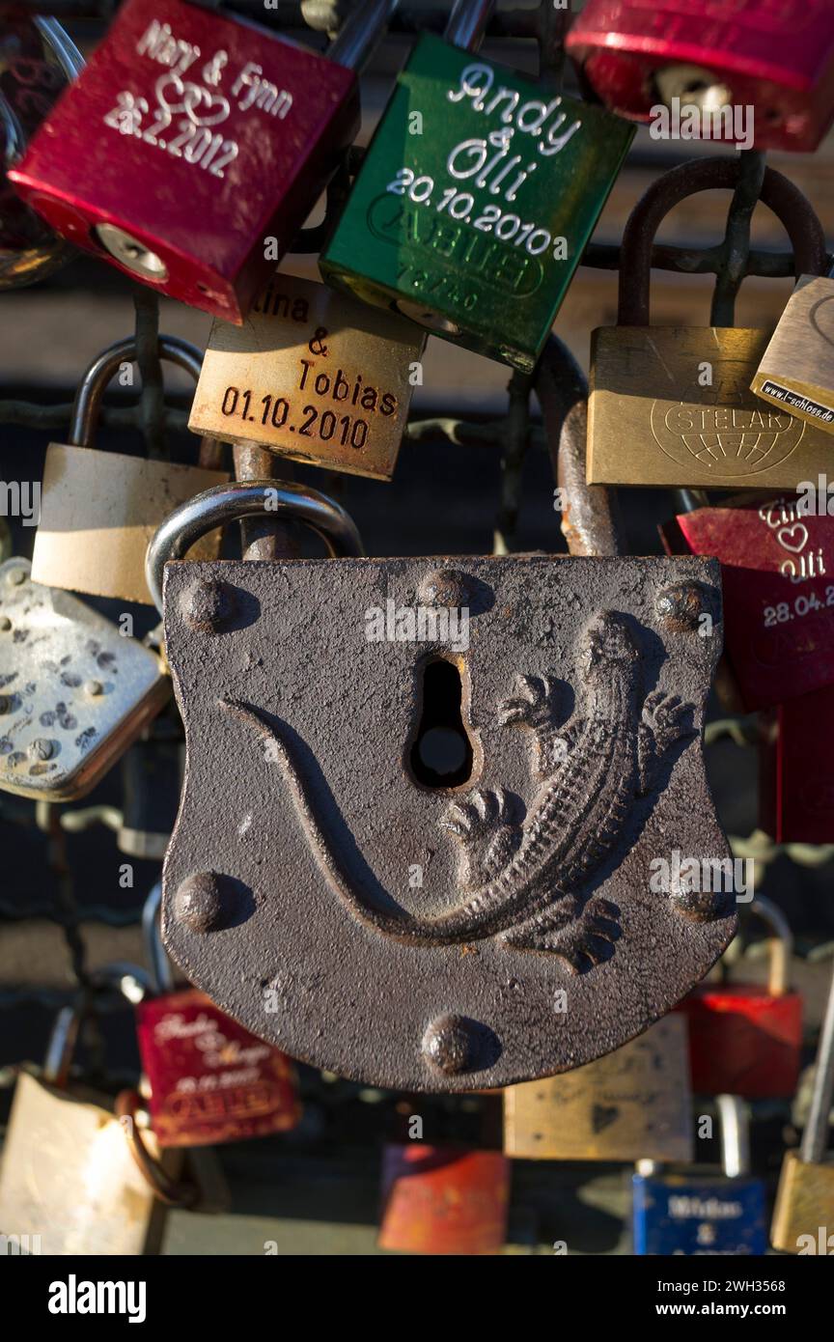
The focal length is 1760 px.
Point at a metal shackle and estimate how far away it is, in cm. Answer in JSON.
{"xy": [571, 454], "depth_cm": 36.3}
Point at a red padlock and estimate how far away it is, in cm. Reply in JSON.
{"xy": [206, 1063], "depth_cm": 44.0}
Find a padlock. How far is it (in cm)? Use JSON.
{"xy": [421, 843], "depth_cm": 33.7}
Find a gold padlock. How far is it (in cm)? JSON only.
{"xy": [110, 494], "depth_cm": 38.5}
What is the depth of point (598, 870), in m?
0.337
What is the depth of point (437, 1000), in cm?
33.4
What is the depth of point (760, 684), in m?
0.367
